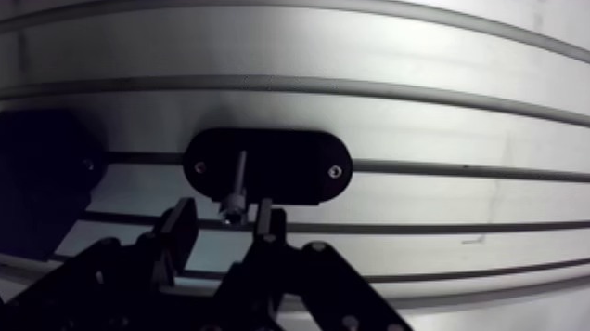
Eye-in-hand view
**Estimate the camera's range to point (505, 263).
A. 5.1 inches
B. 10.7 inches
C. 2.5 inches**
B. 10.7 inches

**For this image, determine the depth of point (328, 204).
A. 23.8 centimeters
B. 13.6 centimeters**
A. 23.8 centimeters

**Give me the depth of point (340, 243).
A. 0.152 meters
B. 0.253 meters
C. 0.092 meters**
B. 0.253 meters

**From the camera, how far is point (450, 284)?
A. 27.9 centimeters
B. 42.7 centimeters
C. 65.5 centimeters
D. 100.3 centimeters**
A. 27.9 centimeters

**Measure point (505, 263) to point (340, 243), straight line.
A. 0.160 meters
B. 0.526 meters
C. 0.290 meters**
A. 0.160 meters

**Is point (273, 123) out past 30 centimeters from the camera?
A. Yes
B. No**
B. No

